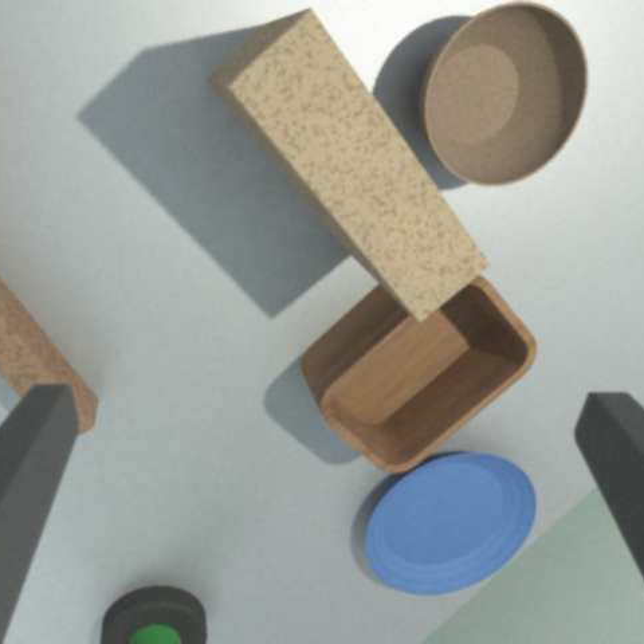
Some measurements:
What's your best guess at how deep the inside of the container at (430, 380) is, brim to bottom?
0.052 meters
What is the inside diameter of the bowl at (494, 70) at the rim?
0.096 meters
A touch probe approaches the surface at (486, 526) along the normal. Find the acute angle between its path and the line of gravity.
1°
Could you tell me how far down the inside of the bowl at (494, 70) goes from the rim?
0.038 meters
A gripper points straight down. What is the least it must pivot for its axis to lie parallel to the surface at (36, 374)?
89°
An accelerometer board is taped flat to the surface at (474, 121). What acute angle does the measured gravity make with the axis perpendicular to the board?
0°
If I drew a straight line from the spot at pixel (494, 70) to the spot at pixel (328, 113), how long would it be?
0.177 meters
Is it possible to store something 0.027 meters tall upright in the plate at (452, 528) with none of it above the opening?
nope
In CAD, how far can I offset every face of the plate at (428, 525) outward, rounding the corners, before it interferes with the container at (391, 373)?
0.043 meters
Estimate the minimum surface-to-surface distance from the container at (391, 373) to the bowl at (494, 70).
0.052 meters
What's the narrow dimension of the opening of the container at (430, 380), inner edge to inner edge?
0.084 meters
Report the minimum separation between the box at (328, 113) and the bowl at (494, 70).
0.027 meters
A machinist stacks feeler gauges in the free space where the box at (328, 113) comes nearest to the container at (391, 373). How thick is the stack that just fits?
0.029 meters
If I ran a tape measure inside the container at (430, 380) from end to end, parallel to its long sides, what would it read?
0.125 meters
